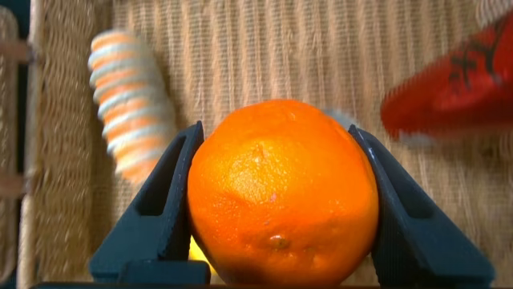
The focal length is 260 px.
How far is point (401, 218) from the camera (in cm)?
7.7
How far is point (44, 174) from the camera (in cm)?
20.7
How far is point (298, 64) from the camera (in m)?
0.254
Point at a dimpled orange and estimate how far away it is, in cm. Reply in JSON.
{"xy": [282, 195], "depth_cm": 7.4}
